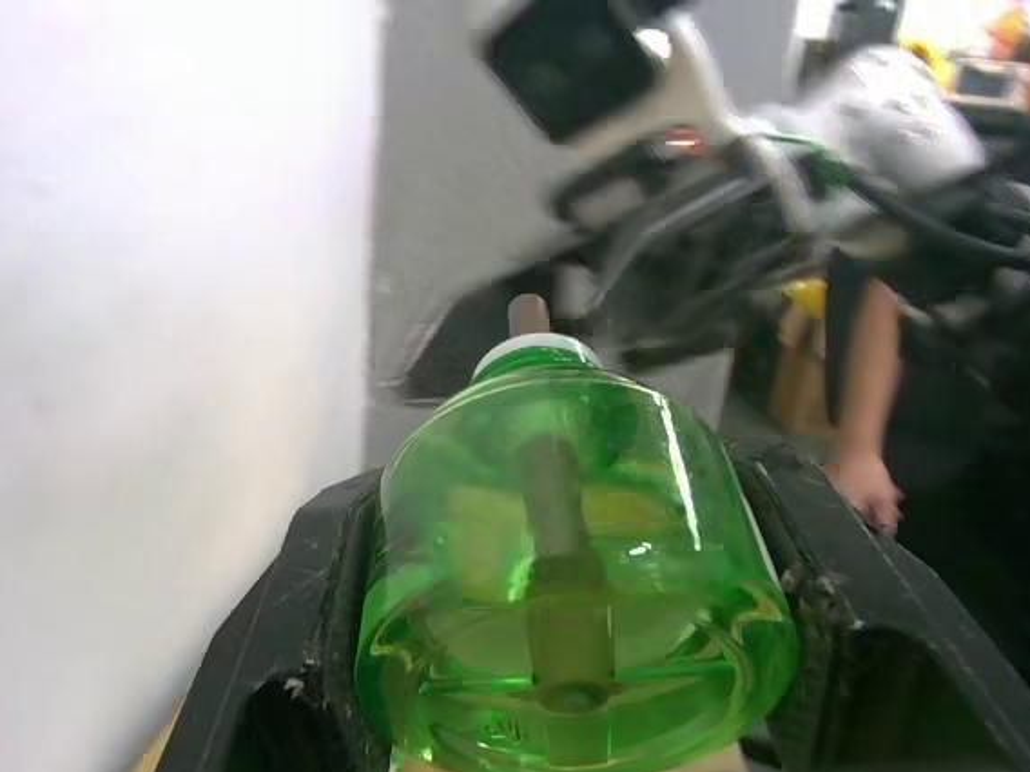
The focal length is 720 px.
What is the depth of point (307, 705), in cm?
6.3
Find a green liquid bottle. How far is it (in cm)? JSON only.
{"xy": [577, 624], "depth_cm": 6.9}
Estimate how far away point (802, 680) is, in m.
0.068
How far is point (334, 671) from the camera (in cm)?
6.6
